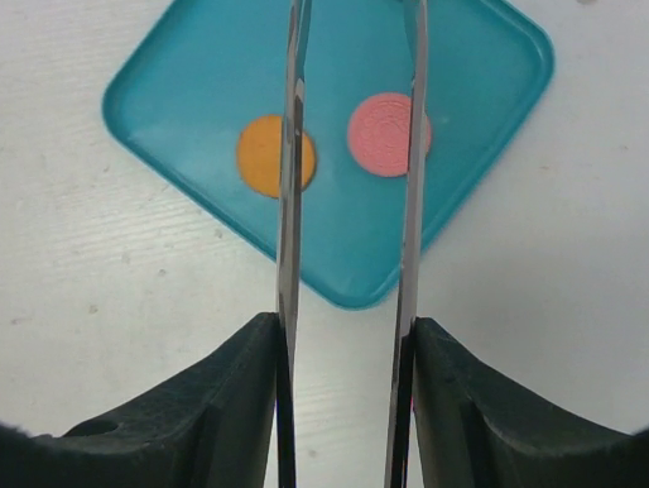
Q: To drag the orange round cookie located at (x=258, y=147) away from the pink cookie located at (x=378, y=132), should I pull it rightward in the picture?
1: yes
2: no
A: 2
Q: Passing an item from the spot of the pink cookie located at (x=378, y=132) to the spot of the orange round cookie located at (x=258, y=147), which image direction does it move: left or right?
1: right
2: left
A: 2
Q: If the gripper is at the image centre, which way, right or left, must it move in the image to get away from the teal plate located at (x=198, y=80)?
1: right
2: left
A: 1
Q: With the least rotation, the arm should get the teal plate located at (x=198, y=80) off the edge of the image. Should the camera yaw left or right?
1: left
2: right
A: 2
